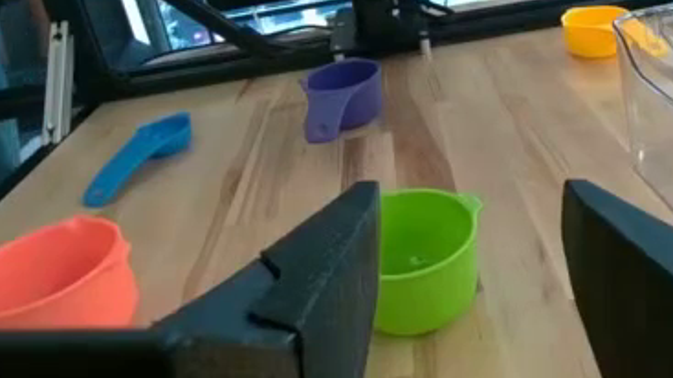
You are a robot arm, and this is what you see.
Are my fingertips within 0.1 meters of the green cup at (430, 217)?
nope
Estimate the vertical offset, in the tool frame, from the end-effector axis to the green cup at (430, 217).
0.133 meters down
